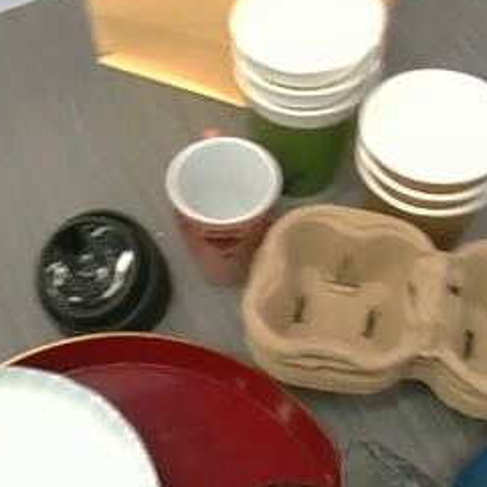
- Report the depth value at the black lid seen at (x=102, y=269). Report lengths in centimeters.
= 51.8
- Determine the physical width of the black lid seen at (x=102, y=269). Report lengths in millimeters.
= 87
